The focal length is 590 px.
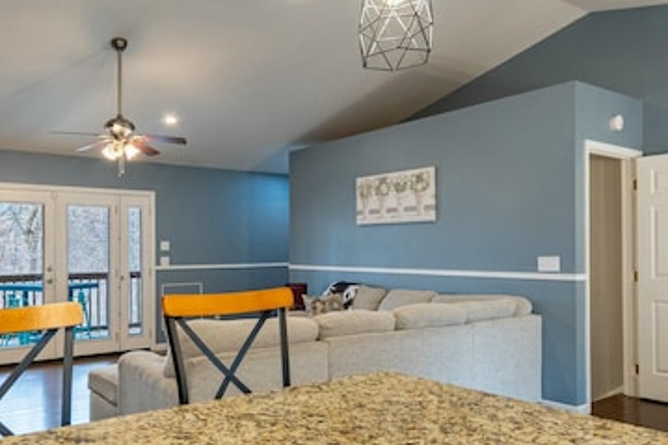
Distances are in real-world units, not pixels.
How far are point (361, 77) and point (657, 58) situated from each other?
98.2 inches

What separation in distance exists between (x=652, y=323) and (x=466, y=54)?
2.93m

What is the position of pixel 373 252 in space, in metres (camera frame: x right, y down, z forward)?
(0.39, 0.33, 6.23)

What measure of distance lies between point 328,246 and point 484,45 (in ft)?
8.55

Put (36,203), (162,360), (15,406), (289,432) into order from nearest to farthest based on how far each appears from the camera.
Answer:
1. (289,432)
2. (162,360)
3. (15,406)
4. (36,203)

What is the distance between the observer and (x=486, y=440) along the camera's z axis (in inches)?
40.2

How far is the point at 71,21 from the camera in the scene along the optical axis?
13.6ft

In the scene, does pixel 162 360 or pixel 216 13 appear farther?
pixel 216 13

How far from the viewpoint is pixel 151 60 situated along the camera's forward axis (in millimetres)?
4919

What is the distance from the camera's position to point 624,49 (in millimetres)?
5400

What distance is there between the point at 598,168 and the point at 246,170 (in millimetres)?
4468

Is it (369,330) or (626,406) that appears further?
(626,406)

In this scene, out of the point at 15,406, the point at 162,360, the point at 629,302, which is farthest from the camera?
the point at 629,302

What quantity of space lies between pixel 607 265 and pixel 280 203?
4.57 meters

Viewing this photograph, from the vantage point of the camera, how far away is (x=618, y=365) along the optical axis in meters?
5.42

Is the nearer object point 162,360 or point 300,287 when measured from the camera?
point 162,360

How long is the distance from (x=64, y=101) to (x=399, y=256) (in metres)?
3.49

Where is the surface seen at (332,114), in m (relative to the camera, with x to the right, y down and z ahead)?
(-0.05, -1.18, 6.67)

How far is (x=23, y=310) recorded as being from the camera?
1.36 meters

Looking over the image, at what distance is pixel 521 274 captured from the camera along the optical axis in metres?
4.88

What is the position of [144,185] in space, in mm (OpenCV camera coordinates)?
(-2399, -459, 7236)

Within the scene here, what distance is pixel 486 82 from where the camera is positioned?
20.9 feet

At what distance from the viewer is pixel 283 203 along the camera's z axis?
8.68 metres
